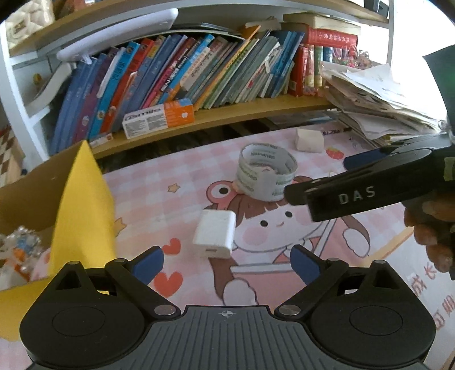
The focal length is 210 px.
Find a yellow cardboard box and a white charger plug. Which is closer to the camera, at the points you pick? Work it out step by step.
Yellow cardboard box: pixel (82, 204), depth ≈ 18.8 cm
White charger plug: pixel (215, 234), depth ≈ 22.9 cm
Comparison: 18.8 < 22.9
Closer to the camera: yellow cardboard box
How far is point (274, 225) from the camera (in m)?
0.264
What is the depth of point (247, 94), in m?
0.470
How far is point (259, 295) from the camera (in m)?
0.200
